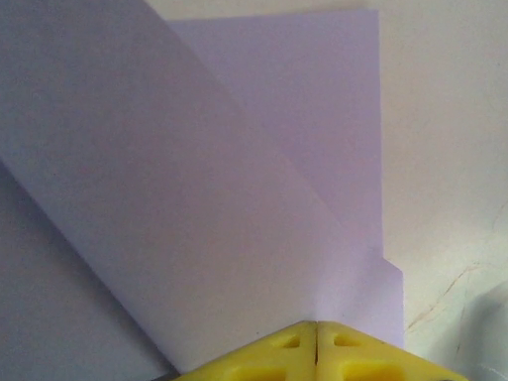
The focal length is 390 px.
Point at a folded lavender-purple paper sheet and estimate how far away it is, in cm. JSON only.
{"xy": [191, 207], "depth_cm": 6.6}
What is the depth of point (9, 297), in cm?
5.2
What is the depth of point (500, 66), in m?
0.123
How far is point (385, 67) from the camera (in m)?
0.089
